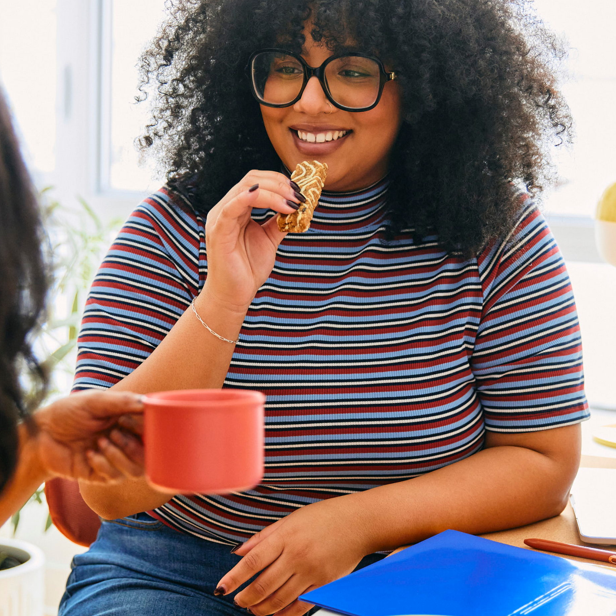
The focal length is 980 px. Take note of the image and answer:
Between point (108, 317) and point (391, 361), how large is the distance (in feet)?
1.38

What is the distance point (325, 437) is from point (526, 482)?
0.29 m

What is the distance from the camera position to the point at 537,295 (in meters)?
1.44

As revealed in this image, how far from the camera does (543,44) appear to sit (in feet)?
5.53

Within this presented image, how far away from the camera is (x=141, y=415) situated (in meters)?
0.93

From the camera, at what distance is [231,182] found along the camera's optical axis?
160 cm

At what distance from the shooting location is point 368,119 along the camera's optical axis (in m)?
1.51

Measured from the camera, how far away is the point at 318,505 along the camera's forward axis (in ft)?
4.10

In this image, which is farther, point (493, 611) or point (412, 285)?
point (412, 285)

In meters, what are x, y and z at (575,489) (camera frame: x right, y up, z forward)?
(0.40, -0.27, 1.44)

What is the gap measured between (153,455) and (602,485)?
89 centimetres

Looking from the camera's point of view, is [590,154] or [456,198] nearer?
[456,198]

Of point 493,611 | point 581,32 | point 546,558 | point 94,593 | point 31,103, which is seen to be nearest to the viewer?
point 493,611

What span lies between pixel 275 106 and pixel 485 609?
0.86m

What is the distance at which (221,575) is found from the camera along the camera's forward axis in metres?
1.41

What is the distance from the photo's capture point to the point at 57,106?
294 cm

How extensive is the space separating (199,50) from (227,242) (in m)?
0.48

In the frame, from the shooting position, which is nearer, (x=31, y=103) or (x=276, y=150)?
(x=276, y=150)

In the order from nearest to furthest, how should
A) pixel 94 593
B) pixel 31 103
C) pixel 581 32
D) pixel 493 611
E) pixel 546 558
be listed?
pixel 493 611, pixel 546 558, pixel 94 593, pixel 581 32, pixel 31 103

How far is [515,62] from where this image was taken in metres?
1.59

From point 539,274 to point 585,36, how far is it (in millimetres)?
1224

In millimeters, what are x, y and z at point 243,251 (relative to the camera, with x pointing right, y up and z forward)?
(-90, 78, 1370)

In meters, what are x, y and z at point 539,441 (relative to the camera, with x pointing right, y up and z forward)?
(0.34, -0.19, 1.42)
